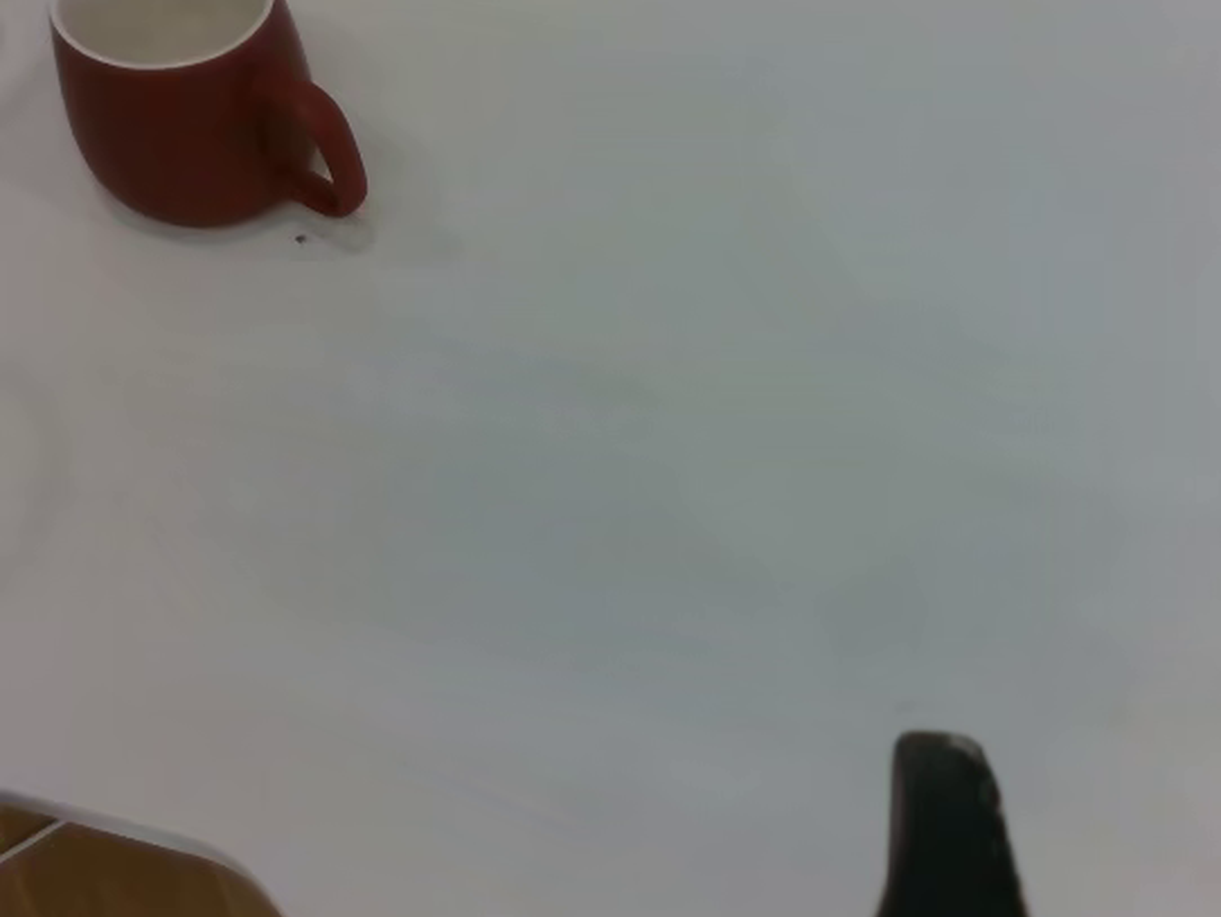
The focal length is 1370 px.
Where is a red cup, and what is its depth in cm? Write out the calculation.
Position in the image: (170, 116)
Edges: (82, 150), (300, 41)
Apparent span = sqrt((300 - 82)^2 + (150 - 41)^2) = 244 px
Physical span ≈ 9.4 cm
Distance from the camera = focal length * physical span / apparent span = 1370 * 9.4 / 244 = 52.8 cm
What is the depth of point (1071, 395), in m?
0.565
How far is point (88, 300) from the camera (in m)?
0.546
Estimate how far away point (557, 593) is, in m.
0.500
